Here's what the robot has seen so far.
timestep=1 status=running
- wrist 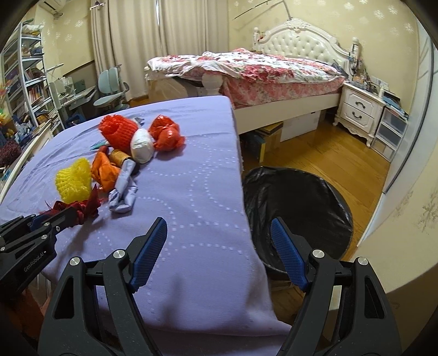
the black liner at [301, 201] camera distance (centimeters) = 39.2
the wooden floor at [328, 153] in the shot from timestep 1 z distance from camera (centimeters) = 120.4
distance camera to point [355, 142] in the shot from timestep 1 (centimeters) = 133.4
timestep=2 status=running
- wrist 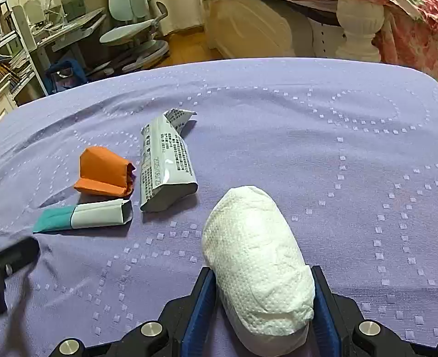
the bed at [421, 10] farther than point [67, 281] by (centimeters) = 23.8
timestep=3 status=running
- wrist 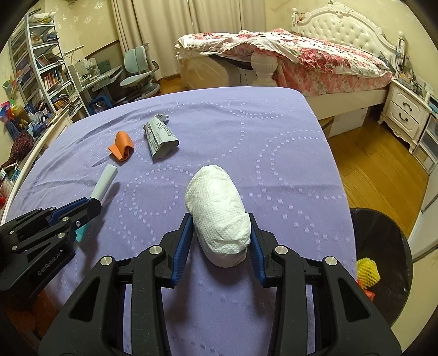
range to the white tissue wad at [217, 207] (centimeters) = 9.7
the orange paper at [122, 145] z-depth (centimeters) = 20.4
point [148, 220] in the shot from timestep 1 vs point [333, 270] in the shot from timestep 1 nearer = point [333, 270] in the shot from timestep 1
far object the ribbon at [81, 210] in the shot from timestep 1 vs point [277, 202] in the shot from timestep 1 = point [277, 202] in the shot from timestep 1
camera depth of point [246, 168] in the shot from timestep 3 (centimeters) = 16.2
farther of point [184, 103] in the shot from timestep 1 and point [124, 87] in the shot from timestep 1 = point [124, 87] in the shot from timestep 1
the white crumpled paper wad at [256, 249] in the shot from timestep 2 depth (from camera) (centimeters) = 9.6
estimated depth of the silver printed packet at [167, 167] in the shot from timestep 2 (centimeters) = 16.3
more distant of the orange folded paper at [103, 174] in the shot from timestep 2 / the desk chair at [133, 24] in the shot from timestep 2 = desk chair
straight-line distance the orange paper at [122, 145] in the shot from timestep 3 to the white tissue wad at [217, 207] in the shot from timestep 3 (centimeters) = 18.3
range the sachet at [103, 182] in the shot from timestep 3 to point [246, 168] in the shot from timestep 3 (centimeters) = 15.1
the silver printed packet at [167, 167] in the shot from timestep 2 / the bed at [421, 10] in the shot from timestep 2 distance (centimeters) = 58.3
